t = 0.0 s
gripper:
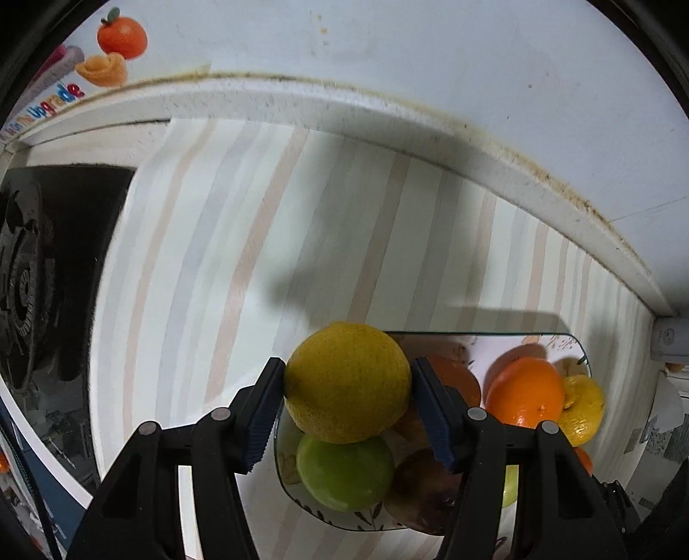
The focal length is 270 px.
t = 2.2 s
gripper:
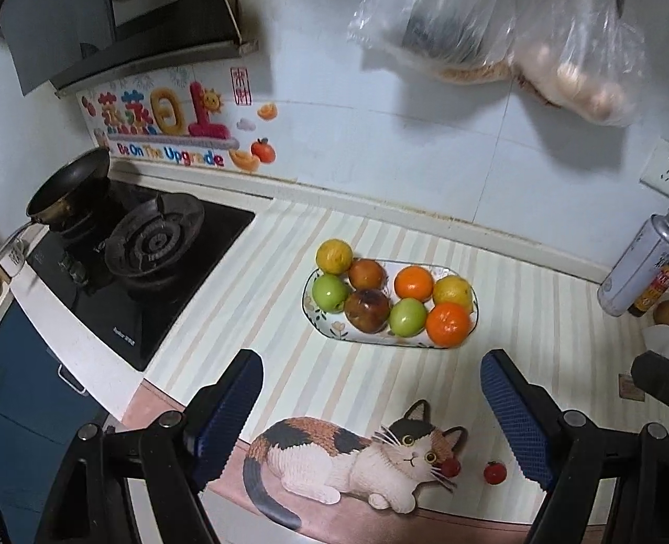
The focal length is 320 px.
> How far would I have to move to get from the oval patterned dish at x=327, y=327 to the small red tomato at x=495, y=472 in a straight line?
Approximately 32.4 cm.
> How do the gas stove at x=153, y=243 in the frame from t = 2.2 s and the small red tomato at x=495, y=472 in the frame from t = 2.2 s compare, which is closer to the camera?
The small red tomato, by the look of it.
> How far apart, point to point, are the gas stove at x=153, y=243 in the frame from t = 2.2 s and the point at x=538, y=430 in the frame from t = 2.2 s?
~72.0 cm
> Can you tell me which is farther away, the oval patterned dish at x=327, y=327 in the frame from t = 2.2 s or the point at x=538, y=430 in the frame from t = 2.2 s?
My answer is the oval patterned dish at x=327, y=327 in the frame from t = 2.2 s.
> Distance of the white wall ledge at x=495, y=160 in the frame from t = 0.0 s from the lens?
It's roughly 15.1 cm from the lens.
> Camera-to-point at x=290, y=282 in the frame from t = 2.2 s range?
Roughly 56.3 cm from the viewpoint.
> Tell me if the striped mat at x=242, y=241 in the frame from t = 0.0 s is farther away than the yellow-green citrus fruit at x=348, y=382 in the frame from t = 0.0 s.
yes
